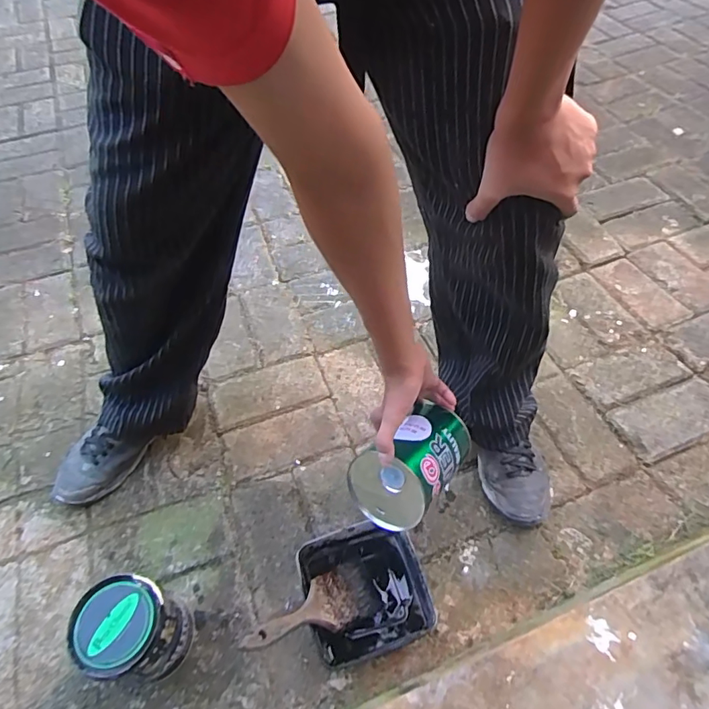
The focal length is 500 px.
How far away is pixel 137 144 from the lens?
45.7 centimetres

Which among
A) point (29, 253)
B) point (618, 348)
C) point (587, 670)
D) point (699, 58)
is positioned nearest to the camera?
point (587, 670)

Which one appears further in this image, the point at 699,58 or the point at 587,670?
the point at 699,58

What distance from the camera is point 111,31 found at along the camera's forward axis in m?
0.403

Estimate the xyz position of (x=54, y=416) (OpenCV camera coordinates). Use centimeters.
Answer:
(-54.4, 11.2, 90.5)

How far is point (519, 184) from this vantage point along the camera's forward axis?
43.9 centimetres

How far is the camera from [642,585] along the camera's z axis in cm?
55.3

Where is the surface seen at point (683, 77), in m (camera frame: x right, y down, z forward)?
(1.039, -0.874, 1.577)

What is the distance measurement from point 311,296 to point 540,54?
2.538ft

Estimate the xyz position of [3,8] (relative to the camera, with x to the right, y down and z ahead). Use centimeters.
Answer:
(-141.7, -139.6, 201.5)

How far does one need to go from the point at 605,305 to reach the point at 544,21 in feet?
2.756

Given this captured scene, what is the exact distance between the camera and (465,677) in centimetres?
51.0

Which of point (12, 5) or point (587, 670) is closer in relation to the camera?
point (587, 670)

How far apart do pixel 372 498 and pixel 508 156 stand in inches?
15.16

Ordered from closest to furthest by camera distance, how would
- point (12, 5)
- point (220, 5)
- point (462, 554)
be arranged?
point (220, 5), point (462, 554), point (12, 5)

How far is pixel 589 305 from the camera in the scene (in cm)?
105.0

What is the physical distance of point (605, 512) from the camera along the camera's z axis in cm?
76.5

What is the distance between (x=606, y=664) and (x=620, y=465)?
0.374 meters

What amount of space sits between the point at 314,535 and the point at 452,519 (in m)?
0.213

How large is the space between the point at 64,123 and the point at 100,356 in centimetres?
95.7

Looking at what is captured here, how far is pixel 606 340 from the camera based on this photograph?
3.256ft

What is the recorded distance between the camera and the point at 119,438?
30.83 inches
